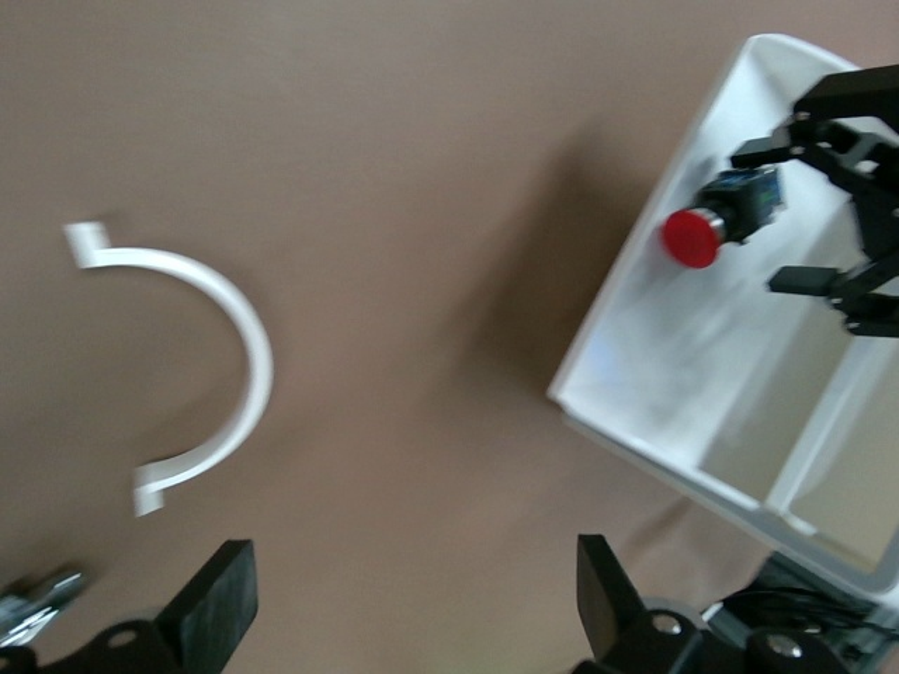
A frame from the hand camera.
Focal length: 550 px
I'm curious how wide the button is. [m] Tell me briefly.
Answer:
Something like 0.042 m.
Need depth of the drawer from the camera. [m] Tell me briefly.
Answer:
Estimated at 0.439 m.
